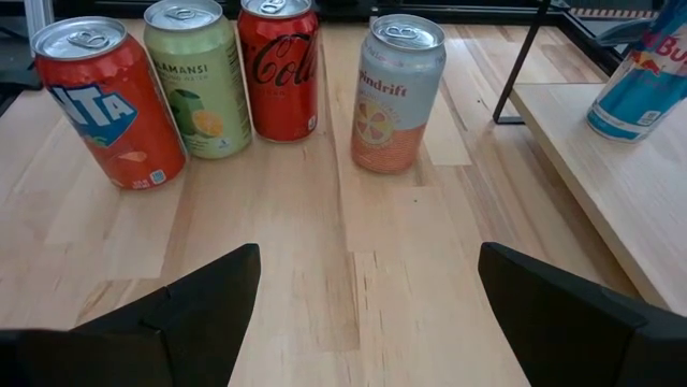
the pale Spindrift can lateral position vs fingertips ... 3.0 centimetres right
gripper approach offset of the pale Spindrift can ... 17.3 centimetres
gripper-frame vertical shift to the pale Spindrift can ... 3.8 centimetres up
